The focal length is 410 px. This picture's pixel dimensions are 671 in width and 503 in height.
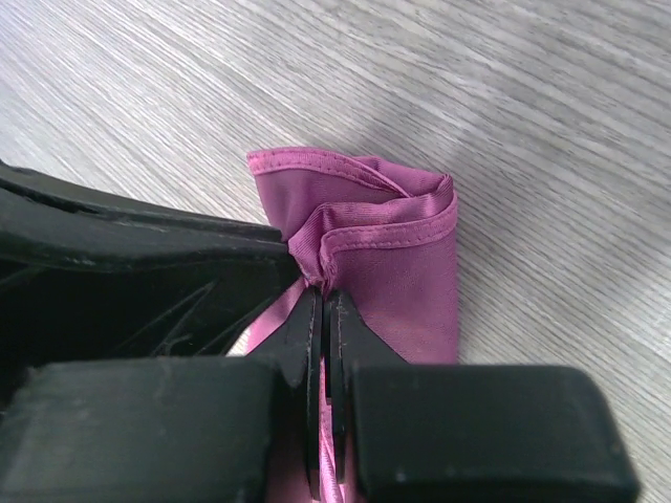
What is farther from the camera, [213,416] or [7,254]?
[7,254]

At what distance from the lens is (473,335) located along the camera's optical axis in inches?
5.97

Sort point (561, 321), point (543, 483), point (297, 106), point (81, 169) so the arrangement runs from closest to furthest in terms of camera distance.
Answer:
point (543, 483), point (561, 321), point (297, 106), point (81, 169)

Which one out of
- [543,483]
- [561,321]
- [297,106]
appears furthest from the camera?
[297,106]

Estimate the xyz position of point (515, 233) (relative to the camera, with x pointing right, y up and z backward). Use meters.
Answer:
(0.060, 0.006, -0.137)

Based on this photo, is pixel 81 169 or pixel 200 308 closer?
pixel 200 308

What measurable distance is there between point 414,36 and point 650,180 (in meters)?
0.086

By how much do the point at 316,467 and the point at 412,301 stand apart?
0.260 feet

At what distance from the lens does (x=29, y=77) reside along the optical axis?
262 millimetres

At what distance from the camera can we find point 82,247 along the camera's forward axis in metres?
0.072

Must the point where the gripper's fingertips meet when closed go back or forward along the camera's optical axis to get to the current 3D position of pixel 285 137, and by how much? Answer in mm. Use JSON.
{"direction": "forward", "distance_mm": 25}

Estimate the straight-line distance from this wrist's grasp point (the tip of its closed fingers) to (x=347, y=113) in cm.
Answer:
7.2

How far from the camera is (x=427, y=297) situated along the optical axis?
14.1 centimetres

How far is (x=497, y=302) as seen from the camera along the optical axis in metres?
0.145

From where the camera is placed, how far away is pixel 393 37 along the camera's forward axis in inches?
5.63

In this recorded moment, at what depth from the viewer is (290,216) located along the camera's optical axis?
0.458 ft

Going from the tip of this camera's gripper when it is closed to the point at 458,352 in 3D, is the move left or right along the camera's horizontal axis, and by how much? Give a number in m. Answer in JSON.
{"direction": "right", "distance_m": 0.049}

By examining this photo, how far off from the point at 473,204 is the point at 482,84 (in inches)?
1.55

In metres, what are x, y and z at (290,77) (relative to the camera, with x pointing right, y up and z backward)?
(-0.019, 0.071, -0.167)

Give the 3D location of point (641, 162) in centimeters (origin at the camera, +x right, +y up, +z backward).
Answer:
(8.7, 2.5, -11.6)

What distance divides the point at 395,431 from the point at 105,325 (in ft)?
0.264

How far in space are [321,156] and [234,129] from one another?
0.234 feet

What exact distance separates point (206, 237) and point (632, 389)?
13.9 cm

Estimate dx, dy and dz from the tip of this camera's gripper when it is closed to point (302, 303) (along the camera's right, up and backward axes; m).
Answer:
(-0.008, 0.002, 0.024)

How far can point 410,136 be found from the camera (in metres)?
0.148

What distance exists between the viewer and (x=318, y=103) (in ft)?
0.536
